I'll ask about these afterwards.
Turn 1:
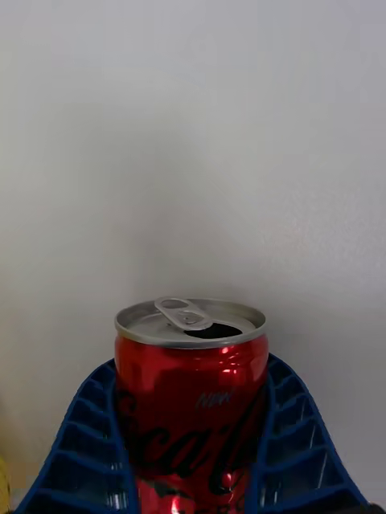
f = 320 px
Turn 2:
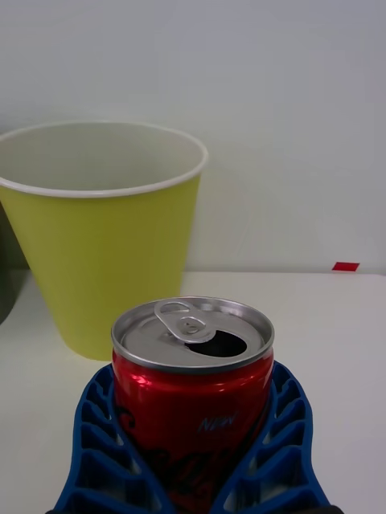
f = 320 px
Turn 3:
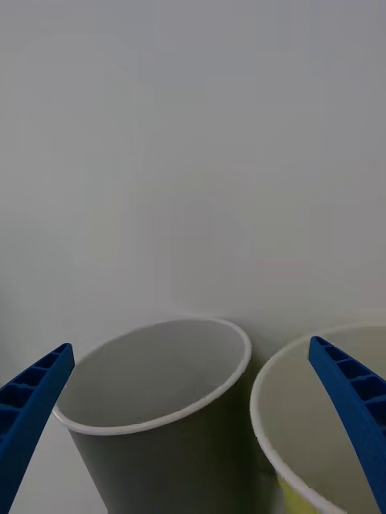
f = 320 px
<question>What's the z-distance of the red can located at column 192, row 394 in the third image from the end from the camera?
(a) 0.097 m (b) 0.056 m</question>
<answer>(a)</answer>
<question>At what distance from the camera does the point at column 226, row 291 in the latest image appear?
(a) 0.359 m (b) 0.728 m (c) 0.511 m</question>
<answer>(a)</answer>
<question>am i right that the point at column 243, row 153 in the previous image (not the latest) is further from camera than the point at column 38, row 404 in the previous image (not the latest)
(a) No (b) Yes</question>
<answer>(b)</answer>
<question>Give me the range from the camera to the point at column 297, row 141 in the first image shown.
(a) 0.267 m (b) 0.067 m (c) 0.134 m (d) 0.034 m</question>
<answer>(c)</answer>
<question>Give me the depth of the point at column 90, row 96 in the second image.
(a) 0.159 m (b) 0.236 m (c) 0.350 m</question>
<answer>(c)</answer>
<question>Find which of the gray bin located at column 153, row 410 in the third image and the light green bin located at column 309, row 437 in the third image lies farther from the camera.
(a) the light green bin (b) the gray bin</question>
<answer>(b)</answer>
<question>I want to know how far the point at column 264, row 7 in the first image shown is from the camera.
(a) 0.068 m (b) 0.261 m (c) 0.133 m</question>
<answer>(c)</answer>
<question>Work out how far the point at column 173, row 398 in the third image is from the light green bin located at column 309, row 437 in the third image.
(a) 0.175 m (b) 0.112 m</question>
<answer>(a)</answer>
